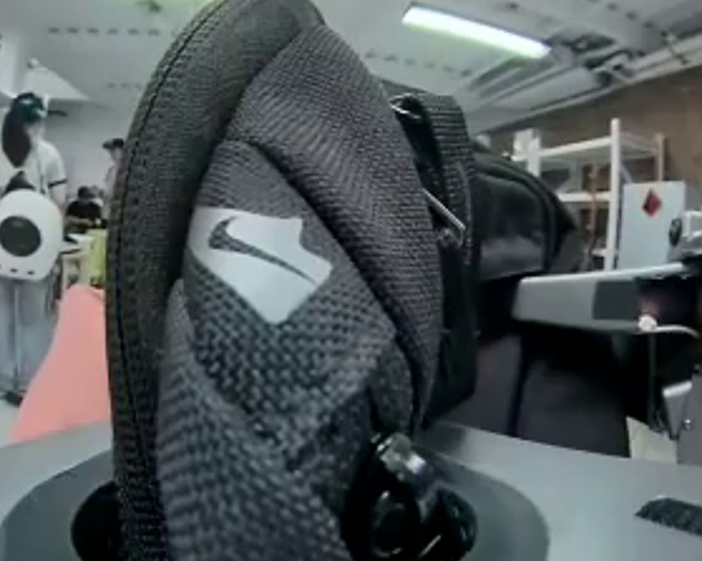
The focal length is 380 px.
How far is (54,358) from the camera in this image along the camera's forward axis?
59.3 cm

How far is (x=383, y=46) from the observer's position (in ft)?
11.881

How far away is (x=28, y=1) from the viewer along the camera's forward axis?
6.997 feet

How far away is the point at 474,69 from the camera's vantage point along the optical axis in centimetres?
407.0

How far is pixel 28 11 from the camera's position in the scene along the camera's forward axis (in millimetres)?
2297

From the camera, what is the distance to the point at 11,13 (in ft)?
7.180

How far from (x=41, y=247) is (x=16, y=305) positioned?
0.424 m

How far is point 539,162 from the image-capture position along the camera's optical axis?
370.9cm

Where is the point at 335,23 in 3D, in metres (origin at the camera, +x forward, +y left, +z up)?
(3.153, 0.044, 2.430)

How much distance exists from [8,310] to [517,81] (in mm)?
4782

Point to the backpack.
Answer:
(275, 403)

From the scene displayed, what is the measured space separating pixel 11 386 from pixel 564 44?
16.392 feet

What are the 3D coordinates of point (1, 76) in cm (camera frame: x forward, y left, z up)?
(246.9, 351.4, 203.4)

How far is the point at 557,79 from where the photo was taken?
349.5 centimetres
